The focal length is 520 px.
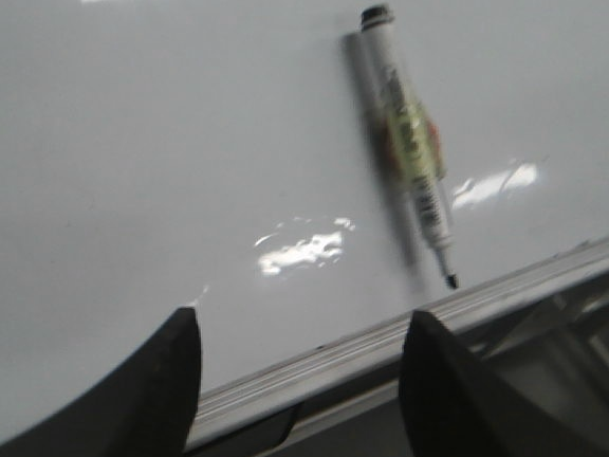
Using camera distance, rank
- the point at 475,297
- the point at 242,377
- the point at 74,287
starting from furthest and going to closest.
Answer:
the point at 475,297, the point at 242,377, the point at 74,287

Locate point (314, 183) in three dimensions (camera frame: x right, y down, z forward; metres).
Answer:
(0.005, -0.021, 0.245)

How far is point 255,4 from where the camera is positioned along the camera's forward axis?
23.3cm

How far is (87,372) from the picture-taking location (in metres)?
0.22

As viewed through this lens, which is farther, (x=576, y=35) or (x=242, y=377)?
(x=576, y=35)

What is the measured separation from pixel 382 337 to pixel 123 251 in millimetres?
129

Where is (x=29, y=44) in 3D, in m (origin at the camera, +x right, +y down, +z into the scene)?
(-0.109, -0.073, 0.204)

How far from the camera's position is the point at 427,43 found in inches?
10.38

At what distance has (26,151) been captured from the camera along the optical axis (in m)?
0.20

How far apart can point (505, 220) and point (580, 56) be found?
0.11 metres

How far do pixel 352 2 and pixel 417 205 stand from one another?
104 millimetres

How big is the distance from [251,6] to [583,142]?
0.21m

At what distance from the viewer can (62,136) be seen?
209 mm

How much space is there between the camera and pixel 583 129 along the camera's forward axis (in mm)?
304

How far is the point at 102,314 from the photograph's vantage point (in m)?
0.22

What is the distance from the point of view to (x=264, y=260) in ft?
0.78

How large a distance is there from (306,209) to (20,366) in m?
0.13

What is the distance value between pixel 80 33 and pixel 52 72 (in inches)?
0.79

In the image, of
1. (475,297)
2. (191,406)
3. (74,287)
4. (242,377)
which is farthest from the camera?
(475,297)

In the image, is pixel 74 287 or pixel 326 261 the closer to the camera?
pixel 74 287

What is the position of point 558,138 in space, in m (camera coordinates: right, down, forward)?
(0.145, -0.052, 0.297)

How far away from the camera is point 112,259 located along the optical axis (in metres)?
0.22
